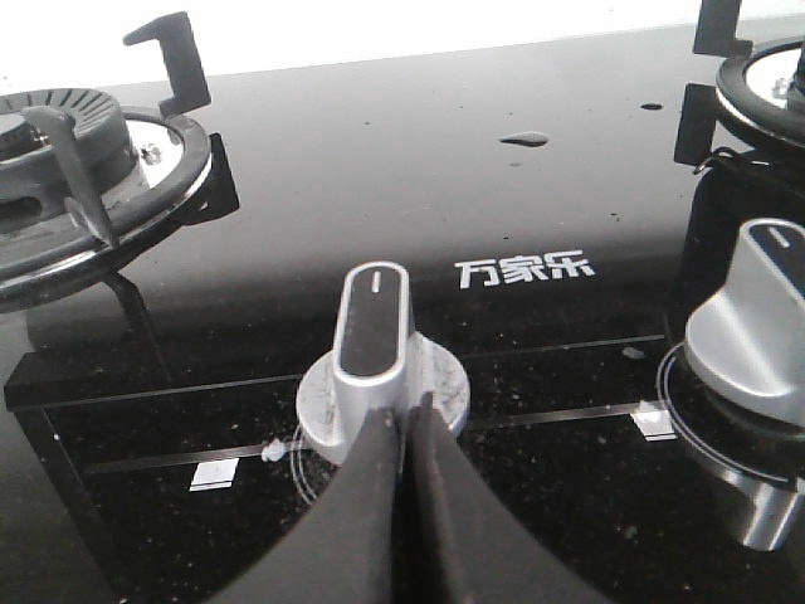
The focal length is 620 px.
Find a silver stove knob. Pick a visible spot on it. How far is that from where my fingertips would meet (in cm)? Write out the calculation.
Where the fingertips would meet: at (400, 452), depth: about 11.6 cm
Silver stove knob: at (745, 336), depth: about 15.8 cm
Ahead = object depth - fingertip depth = 15.8 - 11.6 = 4.2 cm
Right of the fingertips: about 8.7 cm
Down from the fingertips: about -1.8 cm
Distance = sqrt(ahead^2 + right^2 + down^2) = sqrt(4.2^2 + 8.7^2 + (-1.8)^2) = 9.8 cm
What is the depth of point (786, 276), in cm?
14.6
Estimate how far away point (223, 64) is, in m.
0.512
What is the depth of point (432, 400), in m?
0.145
